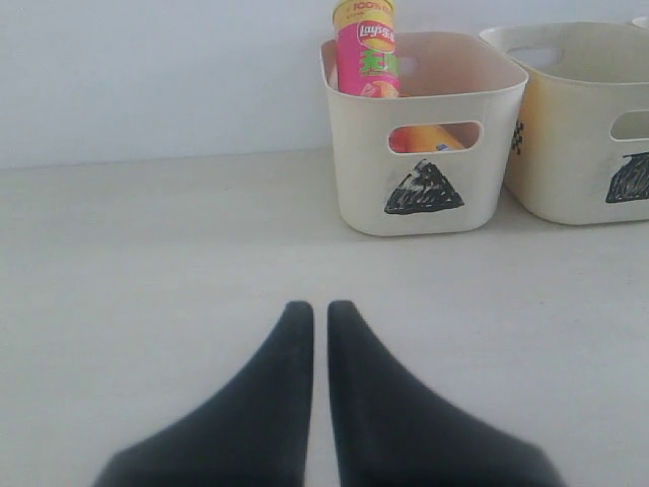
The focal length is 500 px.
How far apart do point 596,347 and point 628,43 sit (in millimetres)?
390

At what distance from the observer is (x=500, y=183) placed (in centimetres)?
49.1

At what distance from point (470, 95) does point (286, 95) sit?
12.06 inches

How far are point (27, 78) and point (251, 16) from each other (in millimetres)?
289

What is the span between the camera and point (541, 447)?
1.008 feet

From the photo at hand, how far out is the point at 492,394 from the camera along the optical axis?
1.121 feet

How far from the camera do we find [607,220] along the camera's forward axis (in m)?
0.494

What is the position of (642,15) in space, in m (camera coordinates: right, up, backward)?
(0.400, 0.257, -0.629)

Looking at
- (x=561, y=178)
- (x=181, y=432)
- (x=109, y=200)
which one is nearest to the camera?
(x=181, y=432)

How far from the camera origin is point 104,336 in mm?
403

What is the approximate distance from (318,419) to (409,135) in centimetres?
31.8

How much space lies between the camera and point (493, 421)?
0.324m

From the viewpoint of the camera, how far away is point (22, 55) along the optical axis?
23.95 inches

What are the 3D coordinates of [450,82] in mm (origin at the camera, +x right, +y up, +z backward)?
(159, 172, -625)

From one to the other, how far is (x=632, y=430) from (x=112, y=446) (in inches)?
12.85

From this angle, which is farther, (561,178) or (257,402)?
(561,178)

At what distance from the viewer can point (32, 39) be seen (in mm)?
599

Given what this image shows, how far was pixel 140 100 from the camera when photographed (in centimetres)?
64.9

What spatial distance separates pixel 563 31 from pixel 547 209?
9.79 inches

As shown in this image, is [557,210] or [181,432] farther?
[557,210]

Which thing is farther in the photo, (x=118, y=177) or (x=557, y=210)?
(x=118, y=177)

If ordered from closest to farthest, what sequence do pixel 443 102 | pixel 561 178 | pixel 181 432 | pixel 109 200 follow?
pixel 181 432 < pixel 443 102 < pixel 561 178 < pixel 109 200

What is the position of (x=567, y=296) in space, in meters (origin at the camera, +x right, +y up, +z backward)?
(0.203, -0.063, -0.418)
